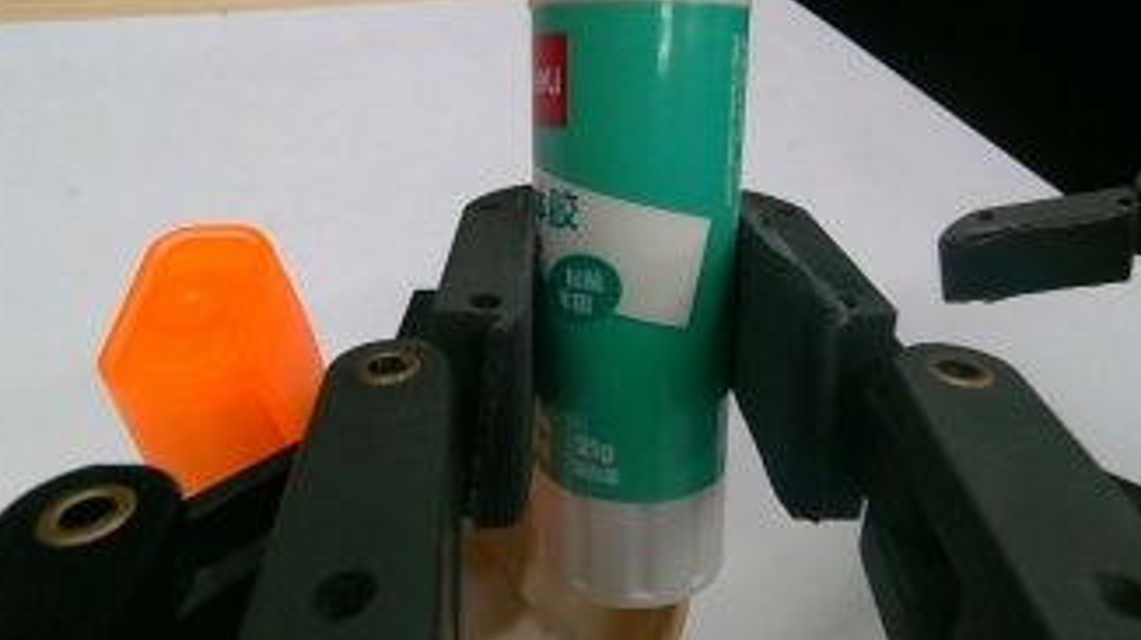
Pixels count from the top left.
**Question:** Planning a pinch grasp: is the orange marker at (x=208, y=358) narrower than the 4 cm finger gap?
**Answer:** Yes

